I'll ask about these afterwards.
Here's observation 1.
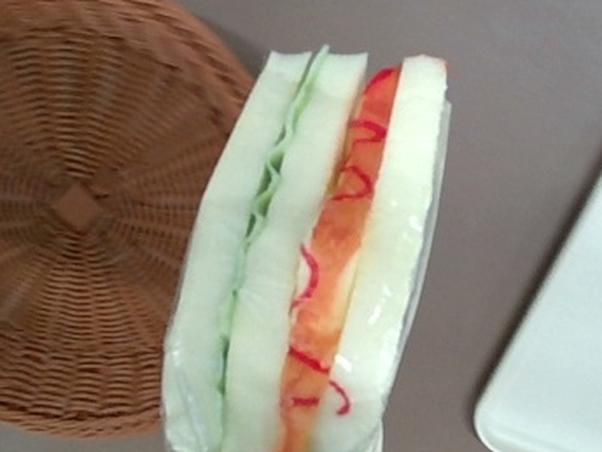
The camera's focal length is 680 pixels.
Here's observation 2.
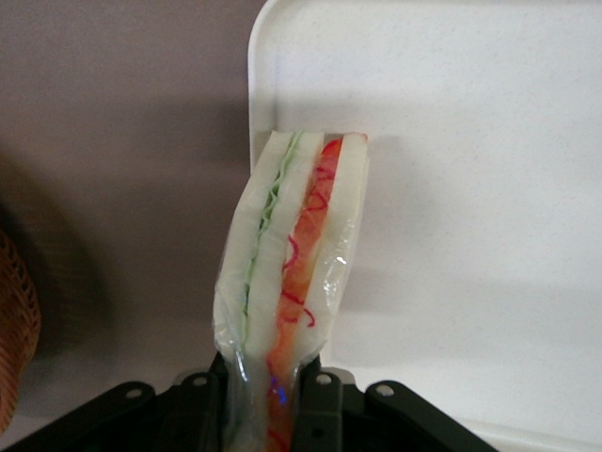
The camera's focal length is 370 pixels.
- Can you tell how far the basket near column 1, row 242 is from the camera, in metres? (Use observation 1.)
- The photo places the basket near column 1, row 242 at a depth of 0.460m.
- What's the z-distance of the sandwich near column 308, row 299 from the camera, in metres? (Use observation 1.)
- The camera is separated from the sandwich near column 308, row 299 by 0.140m.
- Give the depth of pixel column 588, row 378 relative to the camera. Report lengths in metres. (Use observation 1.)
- The distance from the camera to pixel column 588, row 378 is 0.469m.
